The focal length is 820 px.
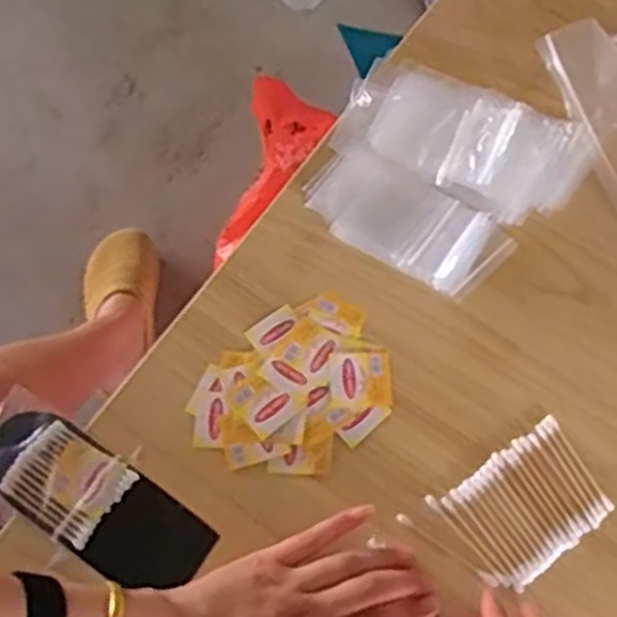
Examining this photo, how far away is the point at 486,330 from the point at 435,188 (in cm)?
11.4

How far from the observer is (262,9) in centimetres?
134.5

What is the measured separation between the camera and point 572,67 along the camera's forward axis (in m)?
0.66

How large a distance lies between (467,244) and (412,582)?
0.791 ft

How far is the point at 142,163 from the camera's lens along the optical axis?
1242 millimetres

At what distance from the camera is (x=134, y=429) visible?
1.882 ft

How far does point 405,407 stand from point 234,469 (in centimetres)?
12.5

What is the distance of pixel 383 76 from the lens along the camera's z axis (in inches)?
26.61

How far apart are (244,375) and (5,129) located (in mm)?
841

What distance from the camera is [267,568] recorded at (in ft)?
1.67

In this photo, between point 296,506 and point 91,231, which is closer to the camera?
point 296,506

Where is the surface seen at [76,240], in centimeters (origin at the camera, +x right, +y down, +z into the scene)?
(-33.5, -10.0, 119.8)

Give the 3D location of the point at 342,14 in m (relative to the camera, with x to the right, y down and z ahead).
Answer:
(0.058, -0.500, 1.372)

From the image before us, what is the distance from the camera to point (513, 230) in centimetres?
61.6

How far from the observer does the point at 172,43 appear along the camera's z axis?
52.84 inches

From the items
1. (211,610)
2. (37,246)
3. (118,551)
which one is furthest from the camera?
(37,246)

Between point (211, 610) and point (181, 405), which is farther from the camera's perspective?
point (181, 405)

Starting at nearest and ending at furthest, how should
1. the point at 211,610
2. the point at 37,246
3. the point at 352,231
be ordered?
1. the point at 211,610
2. the point at 352,231
3. the point at 37,246

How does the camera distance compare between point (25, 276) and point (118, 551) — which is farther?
point (25, 276)

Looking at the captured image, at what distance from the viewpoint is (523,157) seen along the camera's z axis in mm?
615

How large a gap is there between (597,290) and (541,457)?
0.454 feet

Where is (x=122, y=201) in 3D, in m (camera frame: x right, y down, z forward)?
(-0.276, -0.159, 1.224)

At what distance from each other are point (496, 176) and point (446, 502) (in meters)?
0.24
